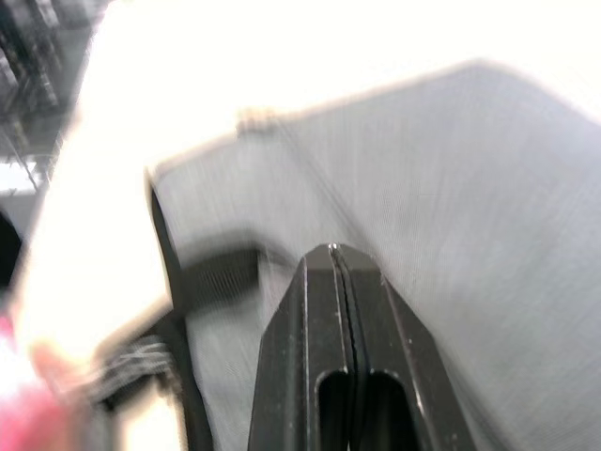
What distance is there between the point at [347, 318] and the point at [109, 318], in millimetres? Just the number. 150
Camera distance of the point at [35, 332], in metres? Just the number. 0.177
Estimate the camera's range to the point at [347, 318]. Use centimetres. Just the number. 6.6
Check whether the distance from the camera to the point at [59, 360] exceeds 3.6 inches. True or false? True.
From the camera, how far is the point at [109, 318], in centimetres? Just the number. 17.4
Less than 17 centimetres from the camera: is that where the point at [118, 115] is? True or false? False.
